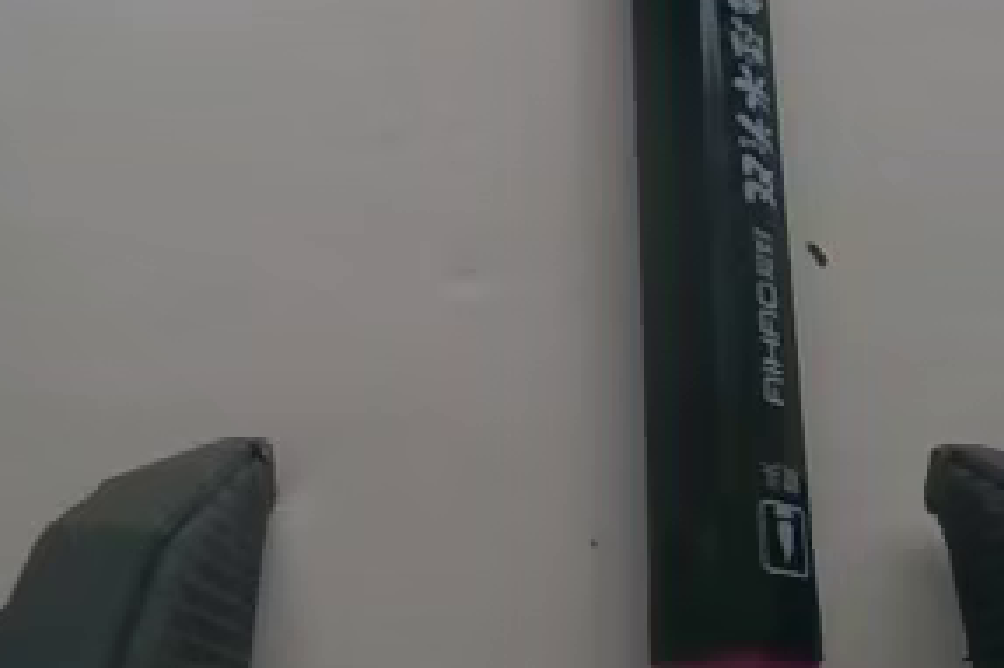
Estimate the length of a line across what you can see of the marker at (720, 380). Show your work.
Physical span ≈ 1.2 cm
Edges: (642, 383), (799, 378)
Span in the image = √((799 − 642)² + (383 − 378)²) = 157 px
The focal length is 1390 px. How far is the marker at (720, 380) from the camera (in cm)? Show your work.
Distance from the camera = focal length × physical span ÷ span in the image = 1390 × 1.2 ÷ 157 = 10.6 cm
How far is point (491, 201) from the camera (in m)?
0.117
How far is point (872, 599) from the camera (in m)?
0.104
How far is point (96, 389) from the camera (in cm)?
10.9
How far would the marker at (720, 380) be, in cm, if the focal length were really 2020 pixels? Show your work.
Distance from the camera = focal length × physical span ÷ span in the image = 2020 × 1.2 ÷ 157 = 15.4 cm
